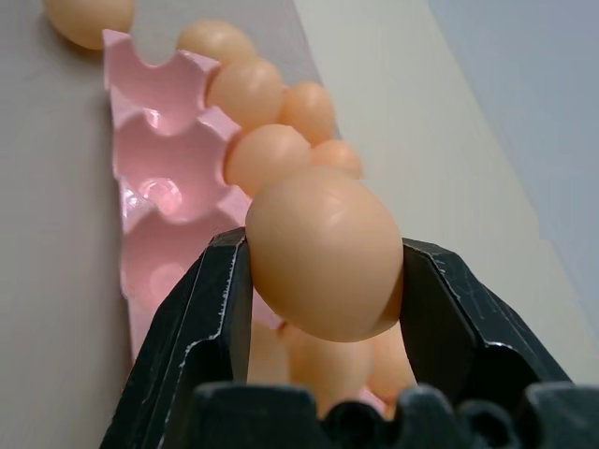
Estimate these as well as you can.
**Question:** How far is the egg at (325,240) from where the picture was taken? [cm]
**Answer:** Roughly 8.0 centimetres.

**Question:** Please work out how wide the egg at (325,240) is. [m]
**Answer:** Roughly 0.036 metres.

